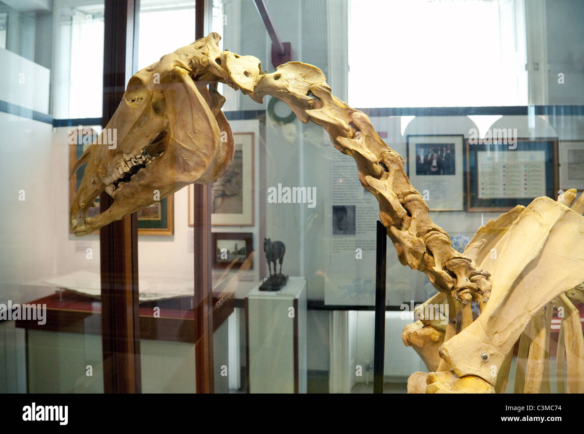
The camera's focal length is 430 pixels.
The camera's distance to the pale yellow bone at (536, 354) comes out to one hundred forty centimetres.
